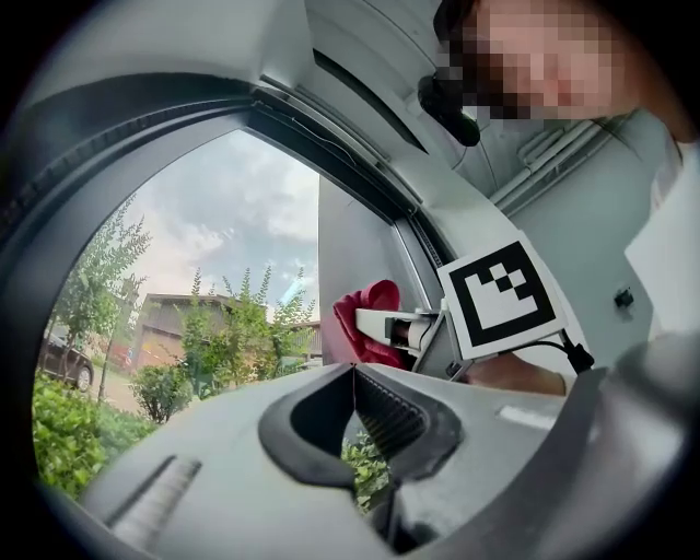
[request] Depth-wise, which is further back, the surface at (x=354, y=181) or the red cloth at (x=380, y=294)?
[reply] surface at (x=354, y=181)
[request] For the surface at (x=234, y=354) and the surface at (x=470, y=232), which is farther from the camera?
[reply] surface at (x=234, y=354)
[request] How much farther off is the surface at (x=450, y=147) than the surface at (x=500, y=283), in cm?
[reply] 107.9
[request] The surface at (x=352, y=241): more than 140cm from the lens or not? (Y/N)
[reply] N
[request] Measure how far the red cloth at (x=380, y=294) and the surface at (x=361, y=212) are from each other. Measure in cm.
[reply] 101.4
